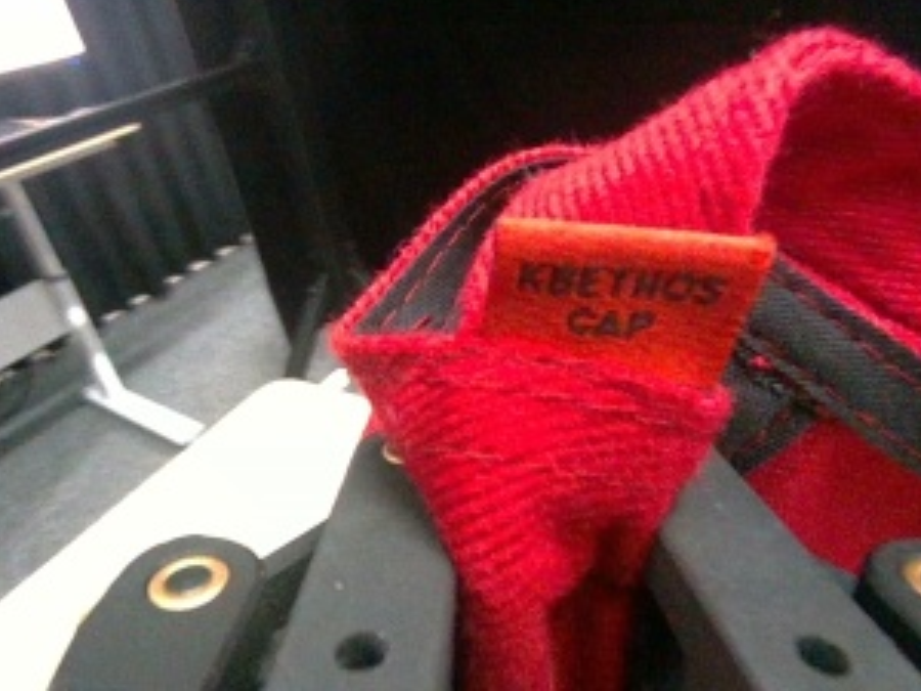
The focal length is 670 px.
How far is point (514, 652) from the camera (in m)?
0.066
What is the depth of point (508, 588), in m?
0.065
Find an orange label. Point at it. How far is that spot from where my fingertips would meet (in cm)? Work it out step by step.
Where the fingertips would meet: pixel (493, 367), depth: about 11.4 cm
Orange label: pixel (618, 293), depth: about 6.2 cm
Ahead = object depth - fingertip depth = 6.2 - 11.4 = -5.2 cm
Right of the fingertips: about 0.7 cm
Down from the fingertips: about -1.0 cm
Total distance = sqrt(ahead^2 + right^2 + down^2) = sqrt((-5.2)^2 + 0.7^2 + (-1.0)^2) = 5.3 cm
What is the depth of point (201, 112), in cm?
237.3
